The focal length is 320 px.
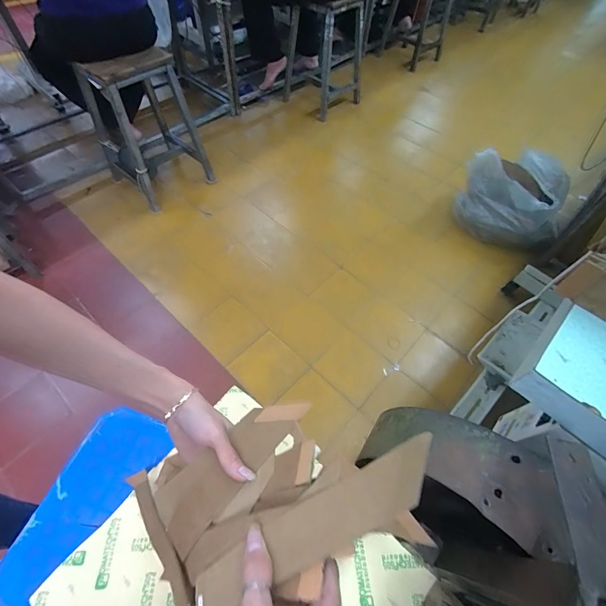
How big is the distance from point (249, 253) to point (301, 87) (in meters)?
1.082

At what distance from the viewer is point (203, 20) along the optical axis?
1.799 m

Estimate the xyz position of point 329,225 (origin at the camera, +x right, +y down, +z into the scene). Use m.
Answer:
(0.114, -0.332, 1.376)

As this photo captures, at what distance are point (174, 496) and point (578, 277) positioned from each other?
455mm

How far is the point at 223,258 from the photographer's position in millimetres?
1294

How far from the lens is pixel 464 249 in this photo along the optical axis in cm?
128.7

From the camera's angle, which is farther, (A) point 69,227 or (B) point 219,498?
(A) point 69,227

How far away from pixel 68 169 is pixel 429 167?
1.687 m

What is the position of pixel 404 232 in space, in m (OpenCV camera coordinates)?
(0.431, -0.302, 1.364)

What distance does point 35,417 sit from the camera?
3.120 ft

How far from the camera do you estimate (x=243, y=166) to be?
154.6 cm

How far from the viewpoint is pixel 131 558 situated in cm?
40.6

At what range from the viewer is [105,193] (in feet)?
4.691

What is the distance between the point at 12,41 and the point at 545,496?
2.297 m

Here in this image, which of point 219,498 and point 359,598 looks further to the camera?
point 359,598

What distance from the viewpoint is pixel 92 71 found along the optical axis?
3.300ft

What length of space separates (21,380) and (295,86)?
6.021 ft

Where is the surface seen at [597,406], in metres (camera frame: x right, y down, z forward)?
(0.224, 0.079, 0.243)

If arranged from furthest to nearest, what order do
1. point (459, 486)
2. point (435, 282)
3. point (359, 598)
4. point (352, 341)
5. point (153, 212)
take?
1. point (153, 212)
2. point (435, 282)
3. point (352, 341)
4. point (359, 598)
5. point (459, 486)

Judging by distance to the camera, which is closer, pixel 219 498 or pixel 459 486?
pixel 459 486

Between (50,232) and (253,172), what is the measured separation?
887 millimetres

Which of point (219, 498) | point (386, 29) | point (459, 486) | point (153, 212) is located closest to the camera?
point (459, 486)

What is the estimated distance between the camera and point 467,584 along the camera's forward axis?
288mm
